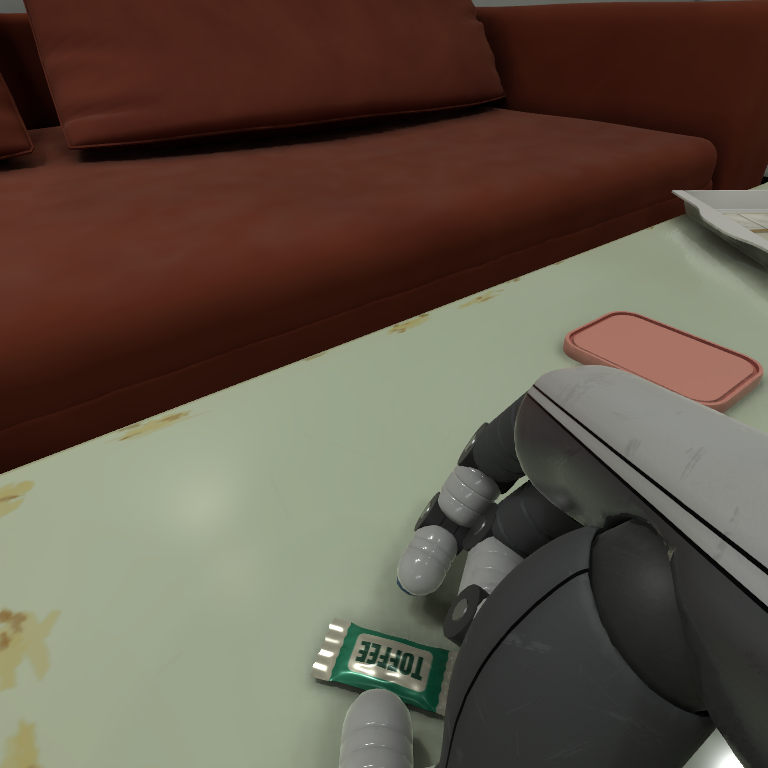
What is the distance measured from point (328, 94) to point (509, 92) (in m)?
0.522

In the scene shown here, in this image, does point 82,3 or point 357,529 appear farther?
point 82,3

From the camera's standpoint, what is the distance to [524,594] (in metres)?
0.102

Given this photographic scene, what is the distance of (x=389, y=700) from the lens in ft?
0.578

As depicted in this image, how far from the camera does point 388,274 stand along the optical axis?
54.9cm

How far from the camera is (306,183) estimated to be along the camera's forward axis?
2.170 ft

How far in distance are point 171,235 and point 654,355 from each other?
1.413ft

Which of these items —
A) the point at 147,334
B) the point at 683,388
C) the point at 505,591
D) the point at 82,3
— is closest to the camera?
the point at 505,591

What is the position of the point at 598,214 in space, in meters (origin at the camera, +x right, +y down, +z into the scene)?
(0.288, -0.228, 0.733)

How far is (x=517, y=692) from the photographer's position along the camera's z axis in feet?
0.315

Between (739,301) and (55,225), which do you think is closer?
(739,301)

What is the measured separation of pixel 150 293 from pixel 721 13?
95.9 cm

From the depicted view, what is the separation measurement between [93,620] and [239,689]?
77mm

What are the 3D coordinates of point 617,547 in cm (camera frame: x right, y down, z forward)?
(4.1, 2.9, 9.6)

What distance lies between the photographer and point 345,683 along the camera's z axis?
0.211 metres

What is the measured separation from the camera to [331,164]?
741 mm

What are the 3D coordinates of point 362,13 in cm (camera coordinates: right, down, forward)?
(-3.6, -61.8, 91.2)

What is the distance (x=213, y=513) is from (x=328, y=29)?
2.842ft

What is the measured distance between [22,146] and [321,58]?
447 mm

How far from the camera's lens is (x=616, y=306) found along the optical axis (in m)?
0.489

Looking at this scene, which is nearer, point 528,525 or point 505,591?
point 505,591

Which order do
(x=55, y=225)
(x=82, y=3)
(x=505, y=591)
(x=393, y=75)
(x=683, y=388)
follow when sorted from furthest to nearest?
(x=393, y=75)
(x=82, y=3)
(x=55, y=225)
(x=683, y=388)
(x=505, y=591)

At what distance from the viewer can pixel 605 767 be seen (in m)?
0.090
